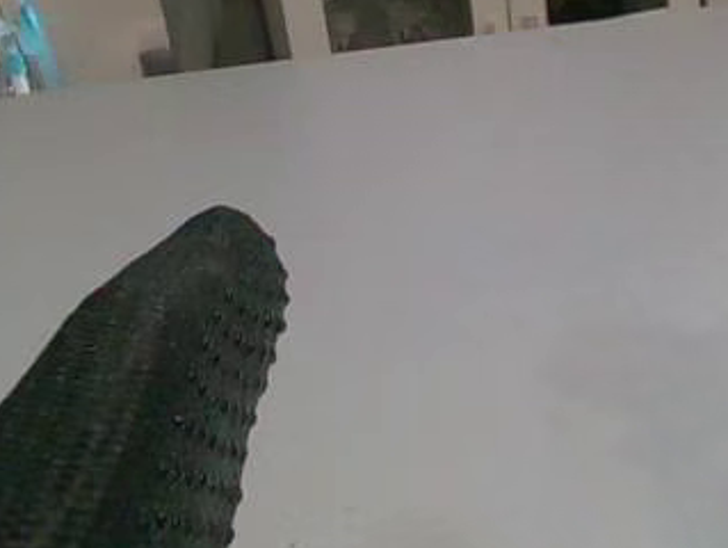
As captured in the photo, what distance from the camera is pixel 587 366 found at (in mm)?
292

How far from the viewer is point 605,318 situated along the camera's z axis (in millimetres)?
315

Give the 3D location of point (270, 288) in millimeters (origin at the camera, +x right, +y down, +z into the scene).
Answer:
(-10, 1, 102)

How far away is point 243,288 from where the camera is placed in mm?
94

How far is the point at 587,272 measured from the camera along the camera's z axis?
1.126ft

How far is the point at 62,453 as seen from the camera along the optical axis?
6.6 centimetres

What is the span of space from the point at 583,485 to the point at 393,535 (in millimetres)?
52

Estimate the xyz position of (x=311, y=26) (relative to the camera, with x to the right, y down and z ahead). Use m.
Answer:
(-0.071, -0.333, 1.229)

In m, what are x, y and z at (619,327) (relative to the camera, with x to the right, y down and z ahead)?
(0.086, 0.018, 0.308)

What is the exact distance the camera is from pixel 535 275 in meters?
0.348

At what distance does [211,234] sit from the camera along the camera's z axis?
0.093m

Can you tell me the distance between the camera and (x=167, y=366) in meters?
0.075

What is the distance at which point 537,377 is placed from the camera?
0.292 meters
